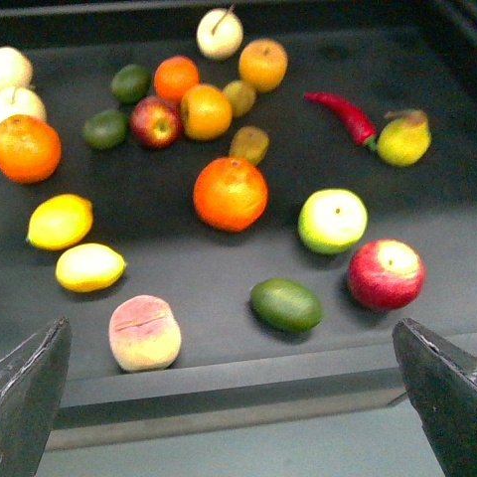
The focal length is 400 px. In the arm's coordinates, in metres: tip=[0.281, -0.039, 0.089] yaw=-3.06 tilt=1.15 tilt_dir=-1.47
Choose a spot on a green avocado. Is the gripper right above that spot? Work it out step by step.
Green avocado: pixel (286, 305)
Going straight down, the gripper lands at: (217, 473)
Gap right in the image ≈ 0.073 m
Gap up in the image ≈ 0.150 m
Image right, in the arm's axes = (cos(yaw), sin(yaw)) = (cos(-3.06), sin(-3.06)) = (-0.997, -0.082)
Image up, in the arm's axes = (-sin(yaw), cos(yaw)) = (0.082, -0.997)
Move = gap right * image right + gap up * image up = 0.073 * (-0.997, -0.082) + 0.150 * (0.082, -0.997) = (-0.060, -0.156) m
Goal = tip + move = (0.281, -0.039) + (-0.060, -0.156) = (0.221, -0.195) m
Length of the move = sqrt((-0.060)^2 + (-0.156)^2) = 0.167 m
Lined up (within 0.02 m)? 0.167 >= 0.02, so no
